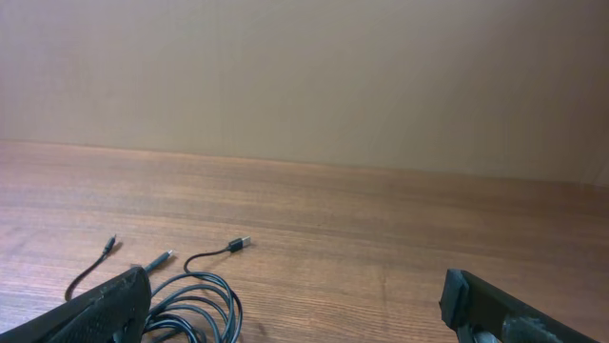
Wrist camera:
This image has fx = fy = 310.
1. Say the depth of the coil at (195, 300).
Depth: 31.3 cm.
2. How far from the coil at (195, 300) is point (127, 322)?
I get 25.5 cm.
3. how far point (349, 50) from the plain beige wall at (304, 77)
Best guess: 9.1 cm.
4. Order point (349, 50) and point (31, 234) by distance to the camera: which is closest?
Point (31, 234) is nearer the lens.
